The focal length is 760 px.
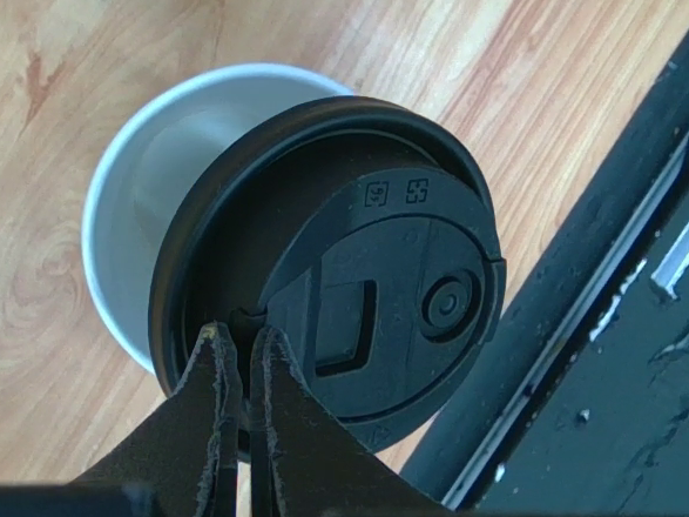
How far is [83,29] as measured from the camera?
0.836 ft

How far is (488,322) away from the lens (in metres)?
0.18

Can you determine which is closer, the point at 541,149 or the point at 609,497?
the point at 541,149

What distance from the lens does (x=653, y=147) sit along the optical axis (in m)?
0.33

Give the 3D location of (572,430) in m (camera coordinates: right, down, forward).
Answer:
(0.097, 0.075, 0.346)

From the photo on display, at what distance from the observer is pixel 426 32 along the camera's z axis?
0.949 feet

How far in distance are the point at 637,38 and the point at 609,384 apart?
144 mm

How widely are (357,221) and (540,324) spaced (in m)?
0.20

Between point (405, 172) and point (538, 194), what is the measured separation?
0.17 m

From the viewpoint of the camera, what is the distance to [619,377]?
345 mm

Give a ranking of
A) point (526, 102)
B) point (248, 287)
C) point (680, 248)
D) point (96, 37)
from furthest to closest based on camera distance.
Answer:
point (680, 248)
point (526, 102)
point (96, 37)
point (248, 287)

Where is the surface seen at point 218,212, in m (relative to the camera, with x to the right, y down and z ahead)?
(-0.025, -0.009, 0.151)

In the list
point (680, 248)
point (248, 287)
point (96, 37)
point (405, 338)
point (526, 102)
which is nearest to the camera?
point (248, 287)

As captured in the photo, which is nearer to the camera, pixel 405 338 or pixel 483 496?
pixel 405 338

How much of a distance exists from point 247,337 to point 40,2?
0.17m

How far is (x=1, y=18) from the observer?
0.808ft

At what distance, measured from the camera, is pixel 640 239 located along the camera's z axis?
33.8 centimetres

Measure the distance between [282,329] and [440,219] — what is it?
43mm

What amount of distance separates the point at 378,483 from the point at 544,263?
0.857ft

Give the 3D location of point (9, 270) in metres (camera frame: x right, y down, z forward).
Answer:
(-0.122, 0.005, 0.266)

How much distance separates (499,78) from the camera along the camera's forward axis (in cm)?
30.1

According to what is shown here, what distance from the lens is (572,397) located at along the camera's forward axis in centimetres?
34.3

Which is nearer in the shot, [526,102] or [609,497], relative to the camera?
[526,102]
